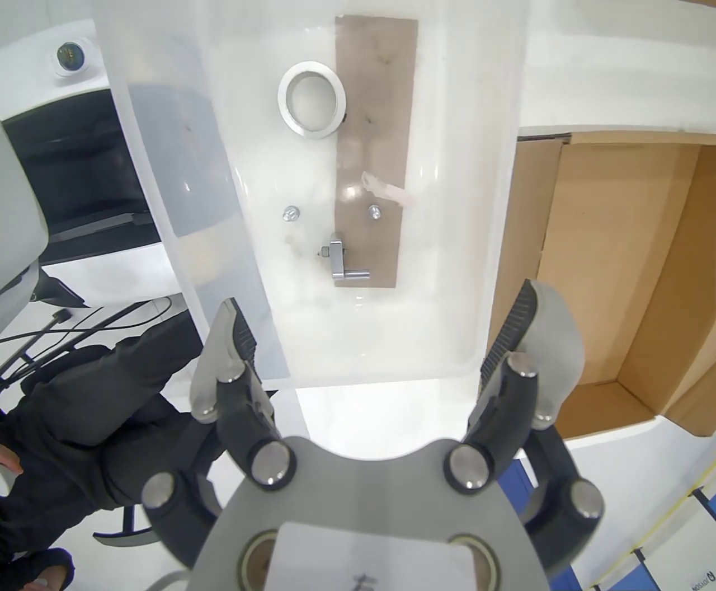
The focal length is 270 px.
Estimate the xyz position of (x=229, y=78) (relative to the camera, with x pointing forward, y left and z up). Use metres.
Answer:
(0.184, 0.100, 0.151)

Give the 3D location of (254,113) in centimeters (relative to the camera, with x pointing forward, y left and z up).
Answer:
(19.7, 8.4, 13.1)

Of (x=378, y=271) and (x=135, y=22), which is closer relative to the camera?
(x=135, y=22)

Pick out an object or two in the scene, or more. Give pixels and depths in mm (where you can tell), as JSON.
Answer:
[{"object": "pink clip", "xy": [389, 190], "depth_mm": 232}, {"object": "ring", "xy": [312, 100]}, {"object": "brown strip", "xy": [372, 151], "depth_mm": 216}, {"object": "clear tray", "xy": [492, 224]}, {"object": "bracket", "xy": [341, 263], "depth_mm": 252}]

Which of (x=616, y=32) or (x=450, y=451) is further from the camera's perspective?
(x=616, y=32)

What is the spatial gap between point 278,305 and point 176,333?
565 millimetres

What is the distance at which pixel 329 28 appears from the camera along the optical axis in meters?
0.177

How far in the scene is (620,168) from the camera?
22.9cm

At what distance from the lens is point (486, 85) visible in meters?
0.200

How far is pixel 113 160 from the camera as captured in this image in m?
0.502

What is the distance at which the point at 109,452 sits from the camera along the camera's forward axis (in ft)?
2.112

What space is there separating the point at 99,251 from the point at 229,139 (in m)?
0.622

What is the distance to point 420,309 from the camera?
0.950 ft

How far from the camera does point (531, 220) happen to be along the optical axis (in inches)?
8.06

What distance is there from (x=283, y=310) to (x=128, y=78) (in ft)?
0.679

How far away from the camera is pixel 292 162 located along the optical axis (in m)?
0.215

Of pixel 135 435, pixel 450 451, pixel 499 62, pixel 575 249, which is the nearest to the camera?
pixel 450 451

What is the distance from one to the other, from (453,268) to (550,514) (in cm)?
22.6
